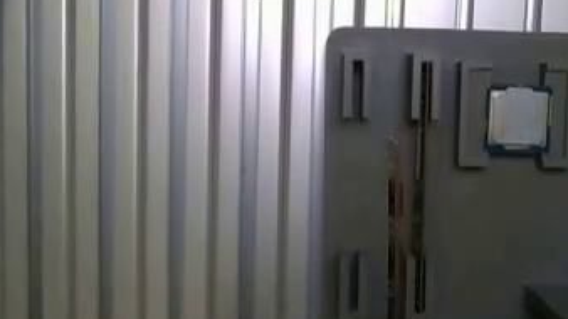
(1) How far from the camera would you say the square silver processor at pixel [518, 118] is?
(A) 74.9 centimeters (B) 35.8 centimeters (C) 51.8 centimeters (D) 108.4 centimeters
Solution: (B) 35.8 centimeters
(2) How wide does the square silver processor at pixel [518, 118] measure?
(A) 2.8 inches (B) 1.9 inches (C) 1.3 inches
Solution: (C) 1.3 inches
